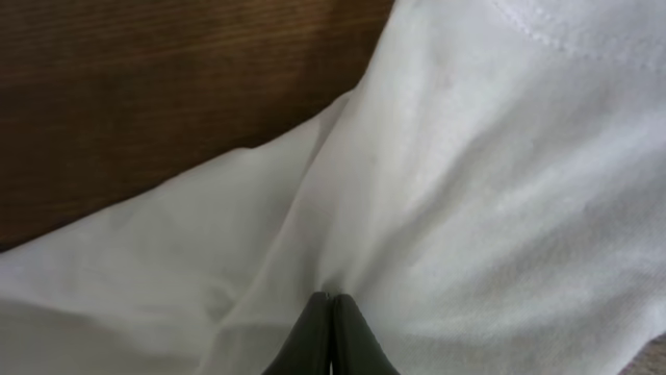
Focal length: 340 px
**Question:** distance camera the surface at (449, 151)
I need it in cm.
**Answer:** The camera is 10.0 centimeters from the surface at (449, 151).

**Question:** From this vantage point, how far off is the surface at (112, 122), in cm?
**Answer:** 12.1 centimeters or so.

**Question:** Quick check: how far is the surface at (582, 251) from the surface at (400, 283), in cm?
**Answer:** Around 5.3 centimeters, point to point.

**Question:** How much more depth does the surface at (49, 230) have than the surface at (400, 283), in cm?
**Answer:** It's 2.6 centimeters deeper.

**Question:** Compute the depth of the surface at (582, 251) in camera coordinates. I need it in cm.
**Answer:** It's 9.7 centimeters away.

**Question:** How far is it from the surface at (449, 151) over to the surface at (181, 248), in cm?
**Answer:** Looks like 9.0 centimeters.

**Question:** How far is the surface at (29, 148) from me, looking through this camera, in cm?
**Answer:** About 12.5 centimeters from the camera.

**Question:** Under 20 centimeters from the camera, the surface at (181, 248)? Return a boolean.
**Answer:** True

